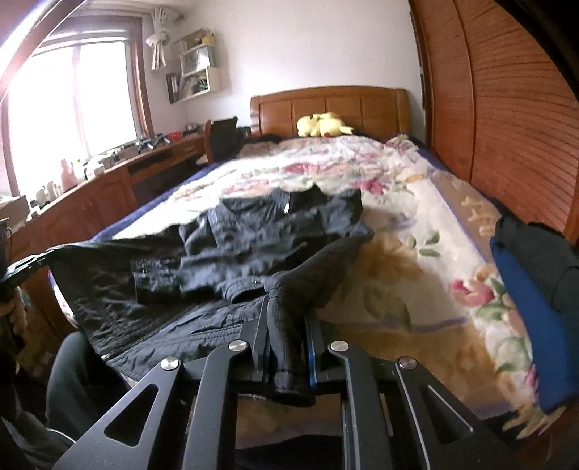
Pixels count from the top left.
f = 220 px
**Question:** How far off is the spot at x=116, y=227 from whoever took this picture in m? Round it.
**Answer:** 0.76

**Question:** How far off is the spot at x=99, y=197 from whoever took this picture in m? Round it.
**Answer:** 1.02

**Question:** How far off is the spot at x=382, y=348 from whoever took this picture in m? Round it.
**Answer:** 0.23

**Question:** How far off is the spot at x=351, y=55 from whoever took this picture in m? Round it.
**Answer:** 1.40

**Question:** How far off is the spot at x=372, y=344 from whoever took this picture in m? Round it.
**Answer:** 0.24

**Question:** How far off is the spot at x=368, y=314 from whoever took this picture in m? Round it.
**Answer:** 0.28

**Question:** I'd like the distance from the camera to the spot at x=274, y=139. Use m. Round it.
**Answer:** 1.74

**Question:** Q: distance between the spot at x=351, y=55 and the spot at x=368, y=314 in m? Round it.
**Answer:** 2.10

